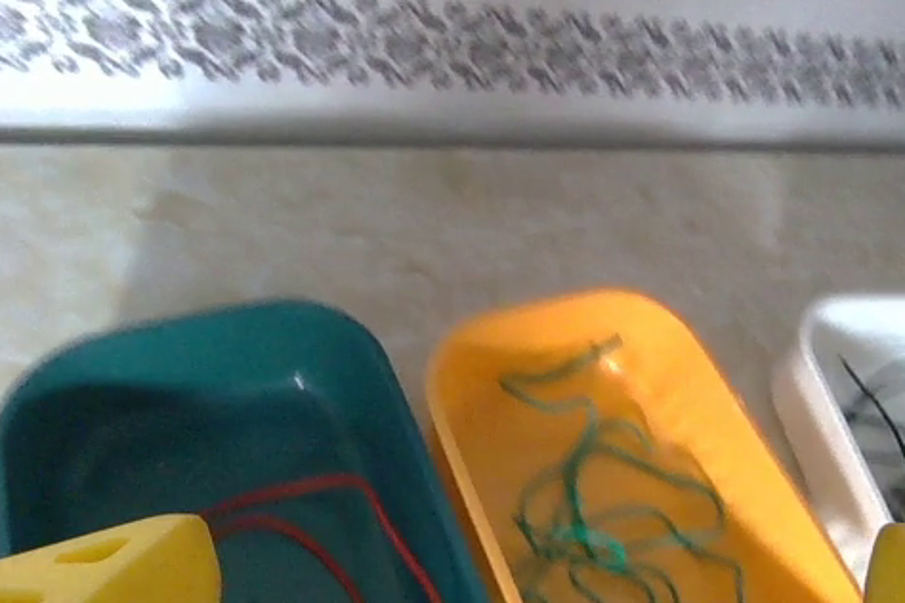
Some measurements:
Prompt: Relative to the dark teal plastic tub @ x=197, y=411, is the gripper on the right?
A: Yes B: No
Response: A

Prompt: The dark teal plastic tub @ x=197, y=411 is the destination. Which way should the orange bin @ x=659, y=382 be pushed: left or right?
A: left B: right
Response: A

